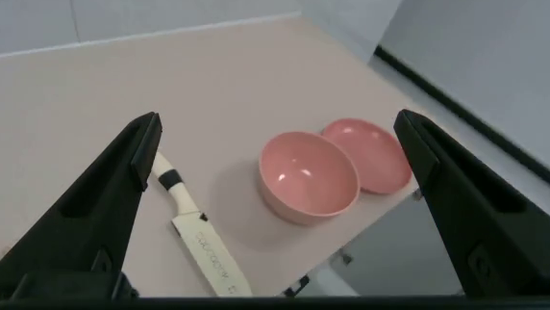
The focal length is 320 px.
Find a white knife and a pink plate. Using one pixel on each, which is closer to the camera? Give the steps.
White knife: at (197, 241), depth ≈ 41.0 cm
Pink plate: at (367, 156), depth ≈ 60.3 cm
Compare the depths: 41.0 < 60.3
Closer: white knife
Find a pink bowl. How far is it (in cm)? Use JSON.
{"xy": [307, 175], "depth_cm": 51.7}
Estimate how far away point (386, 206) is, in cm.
52.9
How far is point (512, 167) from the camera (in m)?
1.80
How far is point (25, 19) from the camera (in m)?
0.57
